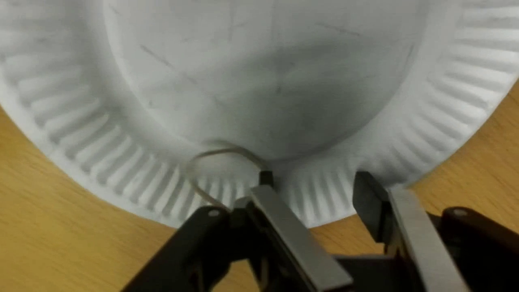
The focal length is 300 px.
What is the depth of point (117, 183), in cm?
14.7
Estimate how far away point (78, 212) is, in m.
0.19
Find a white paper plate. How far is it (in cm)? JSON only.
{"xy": [346, 86], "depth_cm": 15.7}
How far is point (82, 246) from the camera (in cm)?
19.7
